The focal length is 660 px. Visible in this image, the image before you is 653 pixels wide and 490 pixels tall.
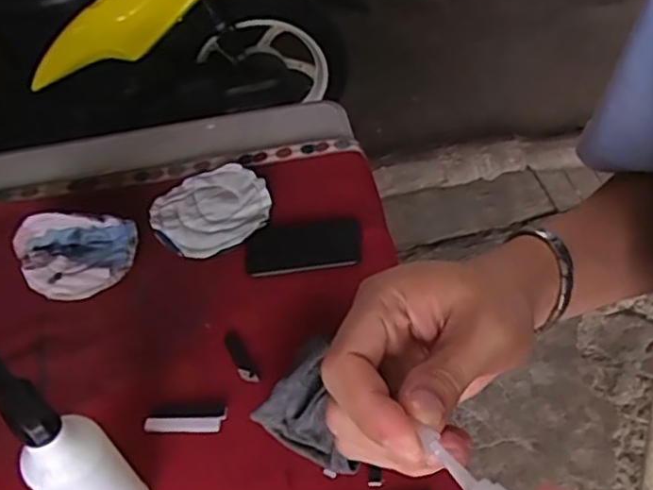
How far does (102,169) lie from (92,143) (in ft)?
0.186

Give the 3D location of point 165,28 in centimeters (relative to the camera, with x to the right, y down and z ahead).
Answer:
(-39.1, -53.1, 166.8)

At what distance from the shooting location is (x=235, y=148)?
1.031 metres

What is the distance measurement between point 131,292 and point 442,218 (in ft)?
3.977

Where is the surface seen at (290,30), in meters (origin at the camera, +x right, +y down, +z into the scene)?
(-0.102, -0.621, 1.931)

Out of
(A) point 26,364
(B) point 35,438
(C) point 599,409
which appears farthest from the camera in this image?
(C) point 599,409

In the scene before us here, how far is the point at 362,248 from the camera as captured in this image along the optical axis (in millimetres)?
879

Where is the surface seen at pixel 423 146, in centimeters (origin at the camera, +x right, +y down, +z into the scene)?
(31.4, -31.7, 210.9)

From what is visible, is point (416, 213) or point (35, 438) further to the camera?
point (416, 213)

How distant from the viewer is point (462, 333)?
10.60 inches

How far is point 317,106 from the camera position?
42.27 inches

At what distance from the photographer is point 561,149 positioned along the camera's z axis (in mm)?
1965

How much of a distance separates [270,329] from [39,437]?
1.063 feet

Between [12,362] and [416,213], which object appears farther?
[416,213]

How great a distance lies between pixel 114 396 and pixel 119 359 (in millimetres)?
55

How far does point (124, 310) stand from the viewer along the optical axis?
85.2 centimetres

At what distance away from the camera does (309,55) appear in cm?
202.7

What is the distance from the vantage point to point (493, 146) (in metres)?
2.047

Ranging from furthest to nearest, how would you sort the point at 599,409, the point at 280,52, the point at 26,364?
the point at 280,52 → the point at 599,409 → the point at 26,364

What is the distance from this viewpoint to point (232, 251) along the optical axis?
0.899 m

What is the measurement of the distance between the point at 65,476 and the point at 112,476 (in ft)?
0.145

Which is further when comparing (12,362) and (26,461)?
(12,362)

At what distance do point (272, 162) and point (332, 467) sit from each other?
0.493m
